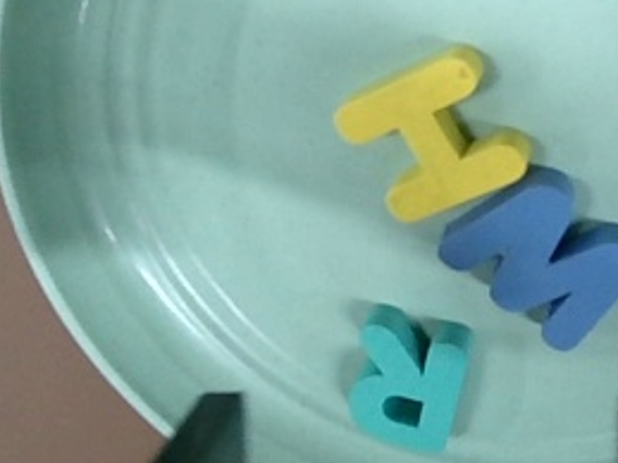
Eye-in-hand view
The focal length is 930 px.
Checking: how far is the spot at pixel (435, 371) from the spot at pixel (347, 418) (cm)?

~3.1cm

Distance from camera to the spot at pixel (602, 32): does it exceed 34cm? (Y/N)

N

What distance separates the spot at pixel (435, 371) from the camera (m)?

~0.215m

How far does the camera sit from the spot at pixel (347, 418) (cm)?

~23.6cm

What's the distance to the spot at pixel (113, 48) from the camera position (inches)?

~7.7in

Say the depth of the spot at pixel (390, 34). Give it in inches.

~7.2in

